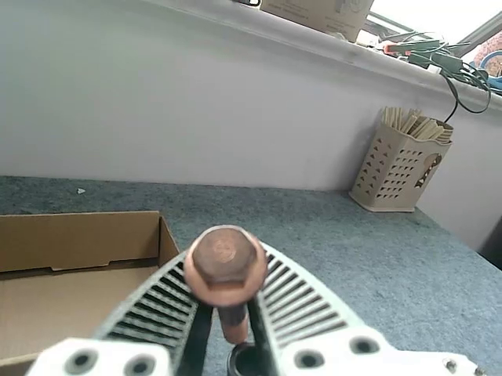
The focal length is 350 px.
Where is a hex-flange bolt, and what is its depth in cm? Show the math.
Pixel: (225, 260)
Opposite edges: (184, 269), (257, 291)
Span in pixels = √((257 − 184)² + (291 − 269)²) = 76 px
True span ≈ 2.2 cm
Distance from the camera = focal length × true span ÷ span in pixels = 350 × 2.2 ÷ 76 = 10.1 cm
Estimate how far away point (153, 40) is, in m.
0.427
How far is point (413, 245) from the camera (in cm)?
61.3
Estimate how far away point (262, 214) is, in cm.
54.8
